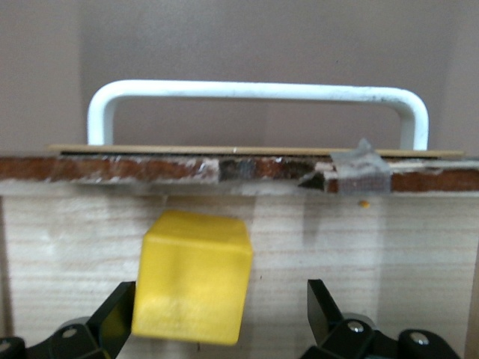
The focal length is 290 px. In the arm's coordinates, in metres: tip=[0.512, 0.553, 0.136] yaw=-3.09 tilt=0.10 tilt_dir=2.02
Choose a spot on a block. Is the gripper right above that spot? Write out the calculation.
Block: at (193, 276)
Where the gripper would land: (222, 286)
Offset right in the picture ≈ -0.012 m
Offset up in the picture ≈ 0.024 m
Picture right, in the arm's axes = (cos(yaw), sin(yaw)) = (cos(-3.09), sin(-3.09)) = (-0.999, -0.052)
Picture up, in the arm's axes = (-sin(yaw), cos(yaw)) = (0.052, -0.999)
Move = offset right · picture right + offset up · picture up = -0.012 · (-0.999, -0.052) + 0.024 · (0.052, -0.999) = (0.013, -0.023) m
Goal = tip + move = (0.512, 0.553) + (0.013, -0.023) = (0.525, 0.530) m
Distance to move = √(0.013² + (-0.023)²) = 0.026 m
Lined up (within 0.02 m)? 0.026 ≥ 0.02, so no
